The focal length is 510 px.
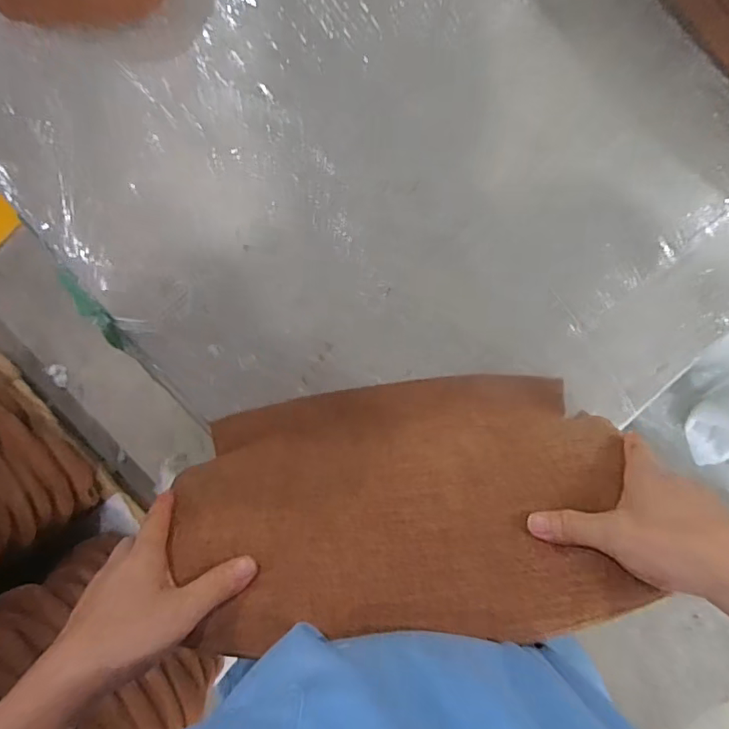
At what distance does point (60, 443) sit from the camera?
1268 mm

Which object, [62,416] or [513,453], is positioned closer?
[513,453]

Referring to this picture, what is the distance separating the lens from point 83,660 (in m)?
0.328

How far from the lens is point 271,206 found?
538 mm

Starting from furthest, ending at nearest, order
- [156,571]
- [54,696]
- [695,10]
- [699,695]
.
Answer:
[699,695] > [695,10] > [156,571] > [54,696]

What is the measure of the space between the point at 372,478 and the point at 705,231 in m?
0.411

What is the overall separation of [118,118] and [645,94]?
1.767ft

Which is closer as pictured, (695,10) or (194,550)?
(194,550)

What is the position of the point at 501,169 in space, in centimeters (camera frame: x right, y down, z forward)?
(13.8, -19.7, 51.2)

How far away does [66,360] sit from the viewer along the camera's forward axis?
1.396 meters

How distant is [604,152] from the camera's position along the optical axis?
50.9 centimetres

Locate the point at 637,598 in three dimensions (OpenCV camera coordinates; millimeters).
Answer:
(191, 164, 355)

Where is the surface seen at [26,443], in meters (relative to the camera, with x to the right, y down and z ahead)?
(-0.798, 0.187, 1.197)

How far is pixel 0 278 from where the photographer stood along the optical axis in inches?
54.47

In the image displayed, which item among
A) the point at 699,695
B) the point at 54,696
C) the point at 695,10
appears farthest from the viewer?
the point at 699,695

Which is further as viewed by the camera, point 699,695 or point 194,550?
point 699,695

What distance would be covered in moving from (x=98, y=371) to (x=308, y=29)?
117.8cm

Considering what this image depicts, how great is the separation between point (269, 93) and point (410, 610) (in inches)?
19.74

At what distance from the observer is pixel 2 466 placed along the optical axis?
111.0 cm

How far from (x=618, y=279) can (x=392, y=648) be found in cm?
40.7

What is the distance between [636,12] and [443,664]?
602mm

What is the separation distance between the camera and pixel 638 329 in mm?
518

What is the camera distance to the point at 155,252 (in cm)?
54.7
